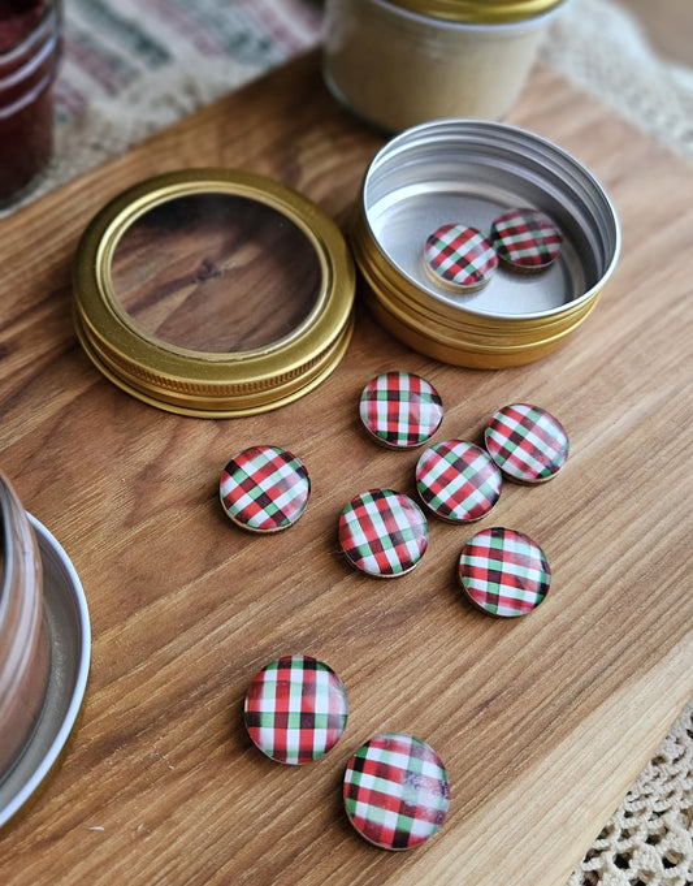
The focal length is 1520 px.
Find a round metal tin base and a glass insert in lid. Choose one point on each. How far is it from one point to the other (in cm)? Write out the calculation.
Round metal tin base: at (477, 201), depth ≈ 39.3 cm
Glass insert in lid: at (215, 273), depth ≈ 37.2 cm
Difference across the image ≈ 6.9 cm
Depth difference = 39.3 - 37.2 = 2.1 cm
Total distance = √(difference across the image² + depth difference²) = √(6.9² + 2.1²) = 7.2 cm
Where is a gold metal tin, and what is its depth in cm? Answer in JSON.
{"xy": [195, 366], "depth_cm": 34.6}
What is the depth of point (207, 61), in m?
0.490
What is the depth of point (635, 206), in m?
0.407
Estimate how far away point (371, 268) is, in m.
0.364
